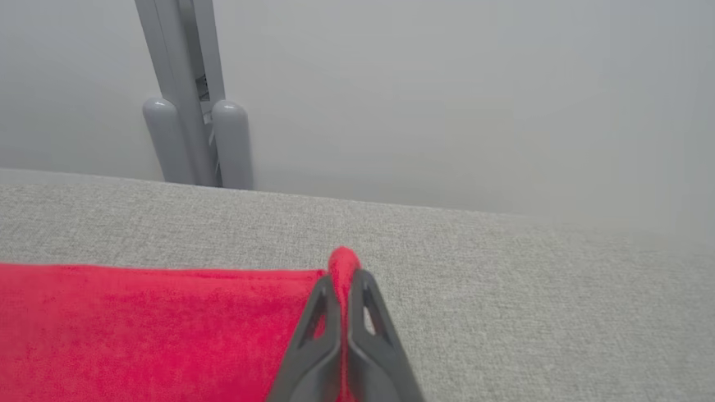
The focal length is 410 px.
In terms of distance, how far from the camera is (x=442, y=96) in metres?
0.431

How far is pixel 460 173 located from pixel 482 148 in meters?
0.042

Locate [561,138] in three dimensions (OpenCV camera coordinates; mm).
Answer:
(223, -68, 463)

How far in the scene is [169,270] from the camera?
0.531ft

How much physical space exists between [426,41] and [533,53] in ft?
0.331

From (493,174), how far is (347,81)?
8.31 inches

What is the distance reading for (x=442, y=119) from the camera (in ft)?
1.481

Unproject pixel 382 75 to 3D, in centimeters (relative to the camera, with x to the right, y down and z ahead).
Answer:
(2.4, -12.3, 41.7)

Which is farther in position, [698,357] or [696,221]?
[696,221]

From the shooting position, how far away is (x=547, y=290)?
19.0 centimetres

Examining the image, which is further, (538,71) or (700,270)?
(538,71)

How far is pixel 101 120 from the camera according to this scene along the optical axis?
17.75 inches

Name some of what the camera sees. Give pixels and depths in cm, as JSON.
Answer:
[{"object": "garment", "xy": [61, 365], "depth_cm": 12.9}]

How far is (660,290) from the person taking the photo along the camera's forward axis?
0.203 meters

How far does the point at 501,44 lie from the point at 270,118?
24.2 cm

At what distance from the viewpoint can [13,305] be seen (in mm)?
141

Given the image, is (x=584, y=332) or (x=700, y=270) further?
(x=700, y=270)

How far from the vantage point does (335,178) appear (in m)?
0.516
